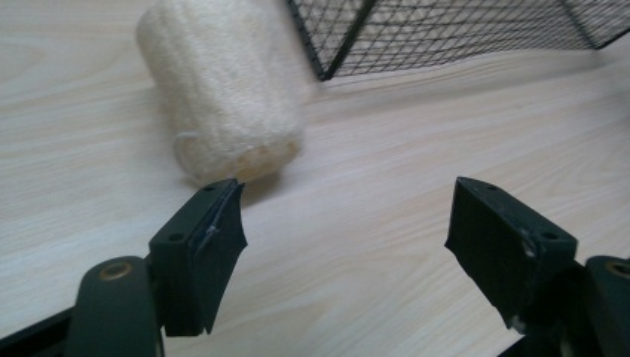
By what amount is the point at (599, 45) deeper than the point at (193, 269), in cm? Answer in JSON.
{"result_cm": 29.9}

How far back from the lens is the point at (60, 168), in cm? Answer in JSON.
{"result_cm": 15.7}

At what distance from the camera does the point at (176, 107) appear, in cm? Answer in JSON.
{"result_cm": 14.1}

